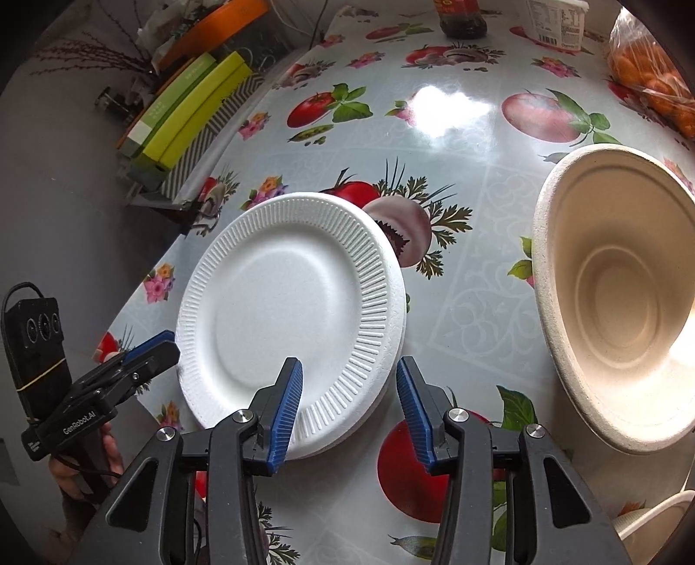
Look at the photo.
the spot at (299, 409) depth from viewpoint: 12.9 centimetres.
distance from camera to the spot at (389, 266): 13.2 centimetres.
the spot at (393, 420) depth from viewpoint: 12.9 centimetres.
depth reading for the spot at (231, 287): 18.4 centimetres.
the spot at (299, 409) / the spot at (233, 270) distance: 11.3 centimetres.
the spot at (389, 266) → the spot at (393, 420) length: 8.0 centimetres.
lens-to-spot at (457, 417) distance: 7.3 centimetres.
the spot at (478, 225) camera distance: 13.8 centimetres.
